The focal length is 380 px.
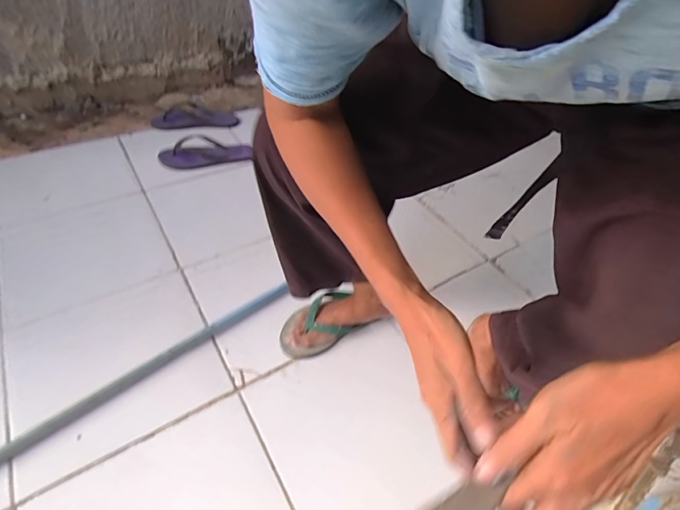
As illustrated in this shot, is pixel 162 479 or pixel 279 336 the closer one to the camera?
pixel 162 479

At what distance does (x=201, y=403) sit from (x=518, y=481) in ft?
1.807

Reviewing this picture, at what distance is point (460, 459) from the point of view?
10.93 inches

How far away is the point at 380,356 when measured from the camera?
72.7 centimetres

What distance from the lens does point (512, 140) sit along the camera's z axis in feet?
1.651

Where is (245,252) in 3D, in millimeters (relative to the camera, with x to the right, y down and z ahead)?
(-220, -6, 902)

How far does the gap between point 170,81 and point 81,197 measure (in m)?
0.694

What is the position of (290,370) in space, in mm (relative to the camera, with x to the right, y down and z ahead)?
(-89, 210, 700)

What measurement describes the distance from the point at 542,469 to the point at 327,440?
46.6 centimetres

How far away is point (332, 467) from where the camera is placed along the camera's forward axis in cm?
60.9

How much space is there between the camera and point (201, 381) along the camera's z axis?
67.8 centimetres

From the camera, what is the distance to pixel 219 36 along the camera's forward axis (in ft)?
4.870

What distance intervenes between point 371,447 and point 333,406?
0.092 meters

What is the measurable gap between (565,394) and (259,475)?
515 millimetres

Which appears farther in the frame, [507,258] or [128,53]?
[128,53]

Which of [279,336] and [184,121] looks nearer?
[279,336]

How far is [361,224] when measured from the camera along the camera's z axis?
1.074ft

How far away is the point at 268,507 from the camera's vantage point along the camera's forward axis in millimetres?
568

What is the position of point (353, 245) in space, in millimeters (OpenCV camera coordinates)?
(12, -8, 333)

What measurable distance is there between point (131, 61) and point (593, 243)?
5.049ft

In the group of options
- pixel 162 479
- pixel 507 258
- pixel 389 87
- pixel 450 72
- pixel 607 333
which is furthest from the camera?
pixel 507 258

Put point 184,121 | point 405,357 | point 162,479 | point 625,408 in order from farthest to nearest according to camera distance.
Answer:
point 184,121 > point 405,357 > point 162,479 > point 625,408

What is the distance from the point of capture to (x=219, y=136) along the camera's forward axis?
1.220m
